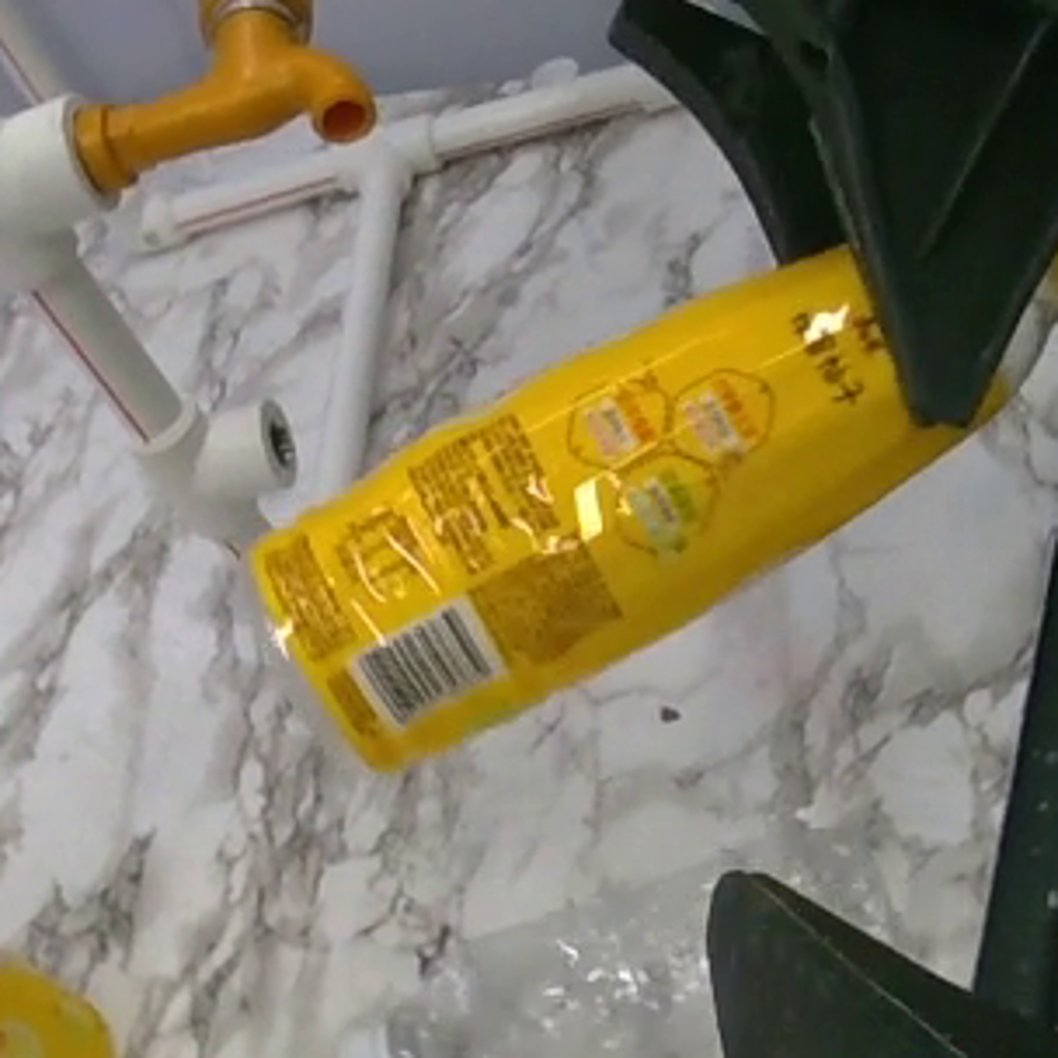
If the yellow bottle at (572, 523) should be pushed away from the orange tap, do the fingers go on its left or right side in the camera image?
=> Left
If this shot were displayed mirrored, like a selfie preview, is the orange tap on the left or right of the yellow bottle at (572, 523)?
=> Right
